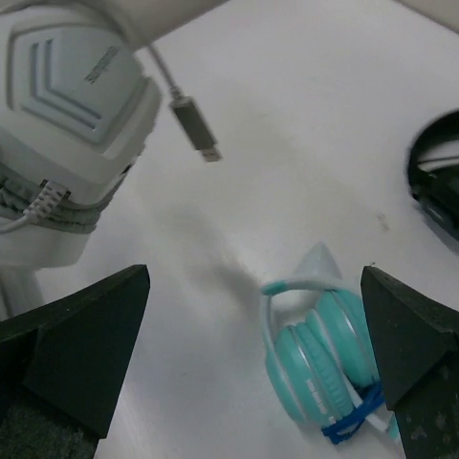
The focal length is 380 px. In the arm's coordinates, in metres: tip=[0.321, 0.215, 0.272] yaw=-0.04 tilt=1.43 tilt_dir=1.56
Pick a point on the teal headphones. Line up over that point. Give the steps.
Teal headphones: pixel (319, 358)
Where the gripper would land: (295, 367)
Gap right in the image ~ 0.021 m
Gap up in the image ~ 0.007 m
Image right, in the arm's axes = (cos(yaw), sin(yaw)) = (cos(-0.04), sin(-0.04)) = (0.999, -0.040)
Image up, in the arm's axes = (-sin(yaw), cos(yaw)) = (0.040, 0.999)
Move = gap right * image right + gap up * image up = 0.021 * (0.999, -0.040) + 0.007 * (0.040, 0.999) = (0.021, 0.006) m
New position = tip + move = (0.321, 0.215) + (0.021, 0.006) = (0.342, 0.221) m
Length of the move = sqrt(0.021**2 + 0.006**2) = 0.022 m
Lined up before moving (within 0.02 m)? 0.022 >= 0.02, so no
